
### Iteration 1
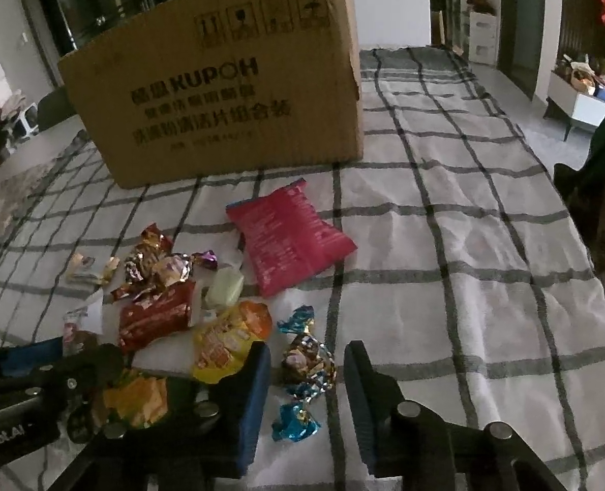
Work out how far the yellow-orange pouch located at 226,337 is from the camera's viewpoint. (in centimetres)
About 13.2 cm

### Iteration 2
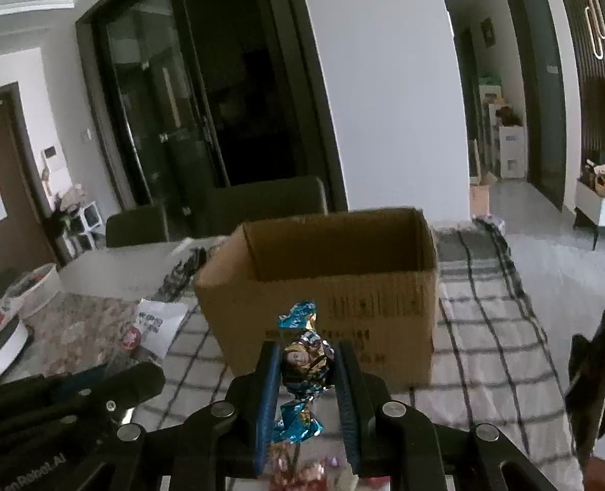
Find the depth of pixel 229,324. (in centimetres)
About 30.2 cm
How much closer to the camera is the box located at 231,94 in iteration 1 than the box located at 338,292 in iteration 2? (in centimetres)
6.2 cm

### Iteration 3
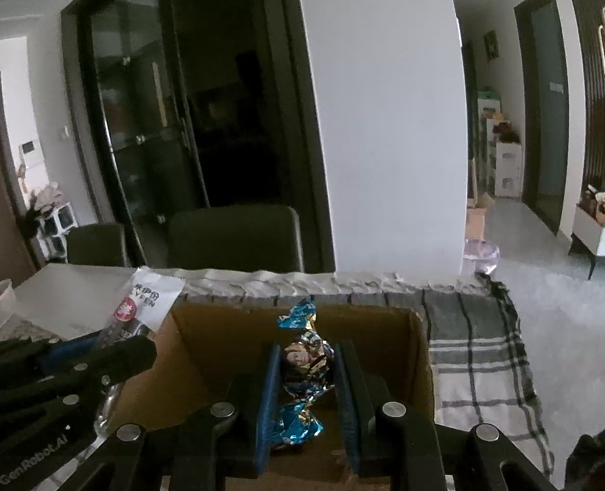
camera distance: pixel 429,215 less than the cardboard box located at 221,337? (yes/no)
No
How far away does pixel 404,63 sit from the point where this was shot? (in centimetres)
About 99.1 cm
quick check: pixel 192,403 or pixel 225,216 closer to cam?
Pixel 192,403
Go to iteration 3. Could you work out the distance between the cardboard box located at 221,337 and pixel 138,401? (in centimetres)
About 10.1 cm
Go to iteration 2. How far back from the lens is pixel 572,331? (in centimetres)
About 101.3 cm

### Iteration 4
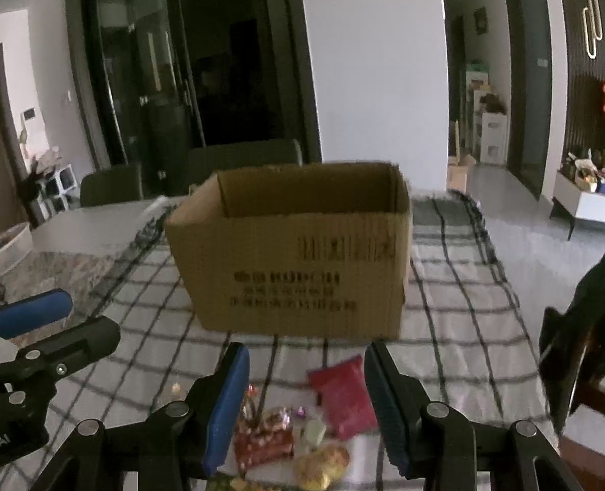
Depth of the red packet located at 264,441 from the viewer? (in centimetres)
About 21.6 cm
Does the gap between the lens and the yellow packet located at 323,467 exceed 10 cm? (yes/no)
Yes
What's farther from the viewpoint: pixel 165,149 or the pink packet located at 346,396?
Pixel 165,149
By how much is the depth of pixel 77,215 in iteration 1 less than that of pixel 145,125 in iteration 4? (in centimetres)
141.1 cm
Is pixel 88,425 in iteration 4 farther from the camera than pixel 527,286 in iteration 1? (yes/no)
No
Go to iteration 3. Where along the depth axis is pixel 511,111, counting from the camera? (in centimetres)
About 267.6 cm
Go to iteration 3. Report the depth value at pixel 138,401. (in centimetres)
About 21.8 cm
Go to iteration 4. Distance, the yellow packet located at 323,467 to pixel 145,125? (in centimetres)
About 201.1 cm
